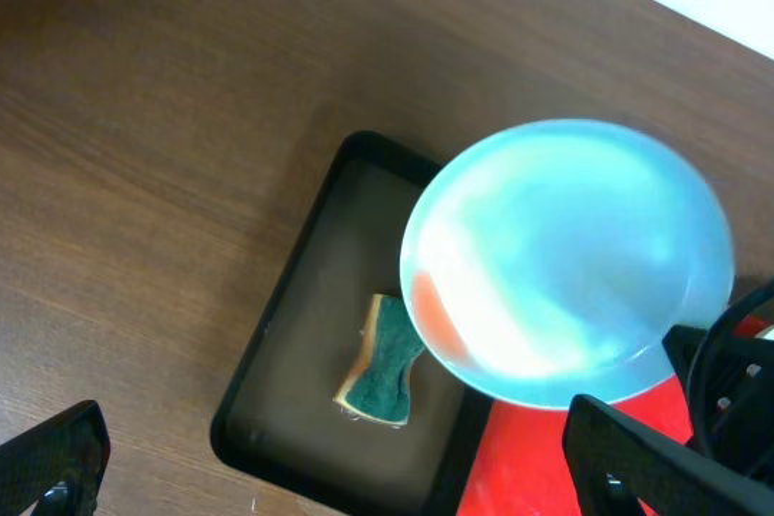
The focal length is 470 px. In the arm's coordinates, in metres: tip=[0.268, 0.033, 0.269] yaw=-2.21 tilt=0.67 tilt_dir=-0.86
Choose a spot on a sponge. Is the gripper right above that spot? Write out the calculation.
Sponge: pixel (374, 396)
Where the gripper would land: (276, 371)
Error right in the image ≈ 0.073 m
Error up in the image ≈ -0.017 m
Image right, in the arm's axes = (cos(yaw), sin(yaw)) = (cos(-2.21), sin(-2.21)) = (-0.597, -0.803)
Image up, in the arm's axes = (-sin(yaw), cos(yaw)) = (0.803, -0.597)
Move = error right · image right + error up · image up = 0.073 · (-0.597, -0.803) + (-0.017) · (0.803, -0.597) = (-0.057, -0.048) m
New position = tip + move = (0.268, 0.033) + (-0.057, -0.048) = (0.211, -0.015) m
Length of the move = √((-0.057)² + (-0.048)²) = 0.075 m
Lined up (within 0.02 m)? 0.075 ≥ 0.02, so no
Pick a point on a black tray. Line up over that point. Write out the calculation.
Black tray: pixel (301, 459)
Where the gripper would land: (276, 371)
Error right in the image ≈ 0.021 m
Error up in the image ≈ -0.065 m
Image right, in the arm's axes = (cos(yaw), sin(yaw)) = (cos(-2.21), sin(-2.21)) = (-0.597, -0.803)
Image up, in the arm's axes = (-sin(yaw), cos(yaw)) = (0.803, -0.597)
Move = error right · image right + error up · image up = 0.021 · (-0.597, -0.803) + (-0.065) · (0.803, -0.597) = (-0.065, 0.022) m
New position = tip + move = (0.268, 0.033) + (-0.065, 0.022) = (0.203, 0.055) m
Length of the move = √((-0.065)² + 0.022²) = 0.069 m
Lined up already (within 0.02 m)? 0.069 ≥ 0.02, so no
